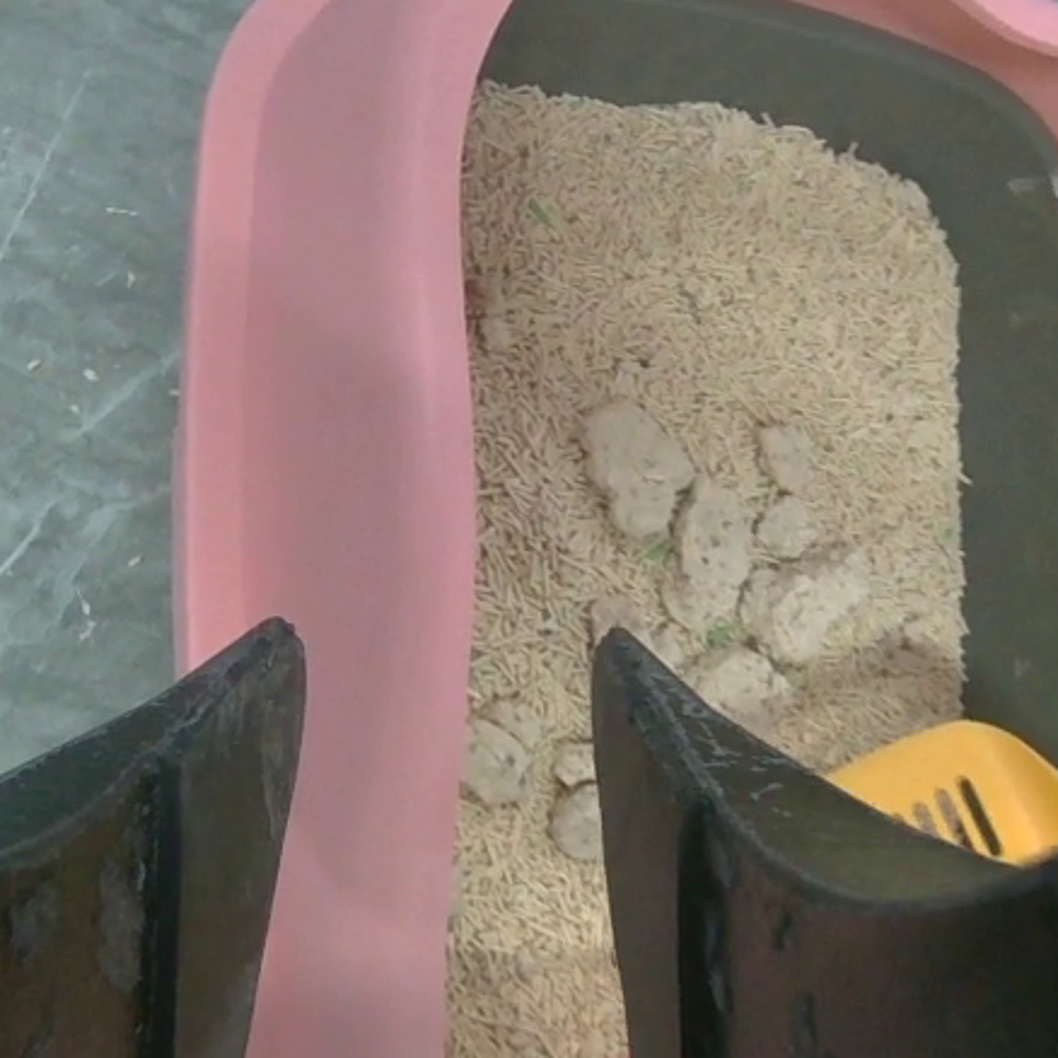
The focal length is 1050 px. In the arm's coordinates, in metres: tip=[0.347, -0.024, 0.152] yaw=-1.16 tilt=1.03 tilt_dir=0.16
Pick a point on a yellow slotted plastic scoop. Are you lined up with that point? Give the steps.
Yellow slotted plastic scoop: pixel (962, 783)
Going straight down, the gripper lands at: (369, 639)
Offset right in the image ≈ 0.173 m
Offset up in the image ≈ -0.038 m
Image right, in the arm's axes = (cos(yaw), sin(yaw)) = (cos(-1.16), sin(-1.16)) = (0.399, -0.917)
Image up, in the arm's axes = (-sin(yaw), cos(yaw)) = (0.917, 0.399)
Move = offset right * image right + offset up * image up = 0.173 * (0.399, -0.917) + (-0.038) * (0.917, 0.399) = (0.034, -0.174) m
Target = tip + move = (0.347, -0.024) + (0.034, -0.174) = (0.381, -0.198) m
Distance to move = sqrt(0.034^2 + (-0.174)^2) = 0.177 m
Lined up (within 0.02 m)? 0.177 >= 0.02, so no
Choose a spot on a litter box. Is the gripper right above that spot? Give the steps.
Litter box: pixel (1042, 105)
Going straight down, the gripper lands at: (369, 639)
Offset right in the image ≈ 0.194 m
Offset up in the image ≈ 0.148 m
Image right, in the arm's axes = (cos(yaw), sin(yaw)) = (cos(-1.16), sin(-1.16)) = (0.399, -0.917)
Image up, in the arm's axes = (-sin(yaw), cos(yaw)) = (0.917, 0.399)
Move = offset right * image right + offset up * image up = 0.194 * (0.399, -0.917) + 0.148 * (0.917, 0.399) = (0.213, -0.119) m
Target = tip + move = (0.347, -0.024) + (0.213, -0.119) = (0.560, -0.143) m
Distance to move = sqrt(0.213^2 + (-0.119)^2) = 0.244 m
Lined up (within 0.02 m)? 0.244 >= 0.02, so no
